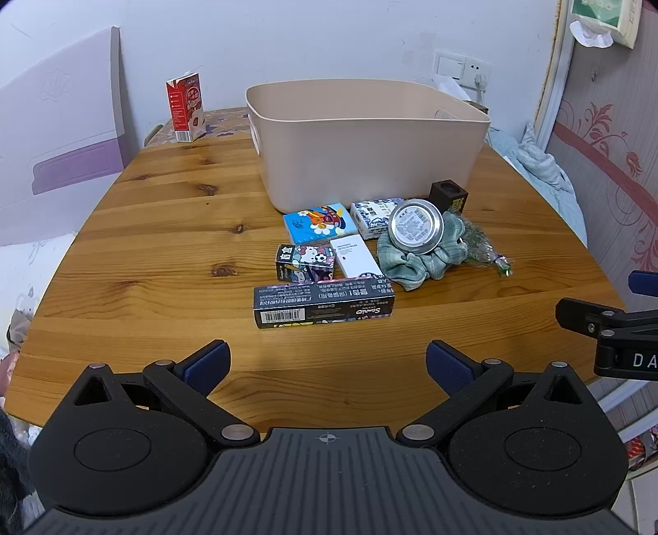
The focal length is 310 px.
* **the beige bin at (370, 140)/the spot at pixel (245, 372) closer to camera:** the spot at pixel (245, 372)
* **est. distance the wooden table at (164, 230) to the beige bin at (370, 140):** 10.1 inches
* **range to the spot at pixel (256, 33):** 21.3 inches
